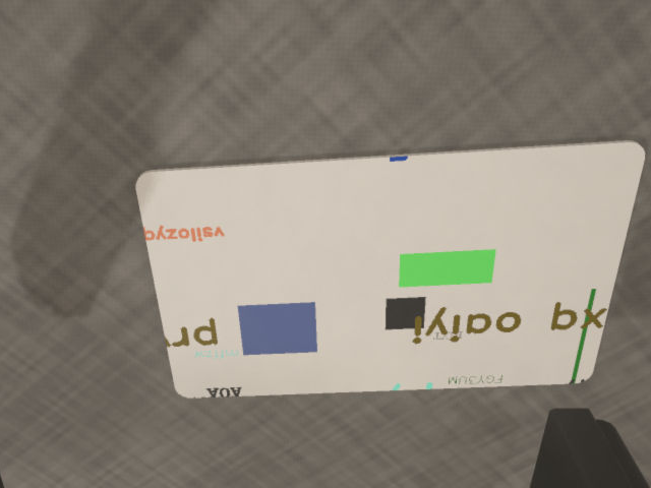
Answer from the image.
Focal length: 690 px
**Is the closest approach of the TCP's axis to the spot at [413, 168] within 3.4 cm? Reply YES or NO.**
NO

**What's the forward offset of the spot at [413, 168] from the fingertips along the tool axis (centimeters)? Leave out the unit.**
1.9

**In which direction and by how much should the end effector translate sideways to align with the card seen at [389, 268] (centimeters)? Leave out the unit. Use signs: + is left.**
-2.3

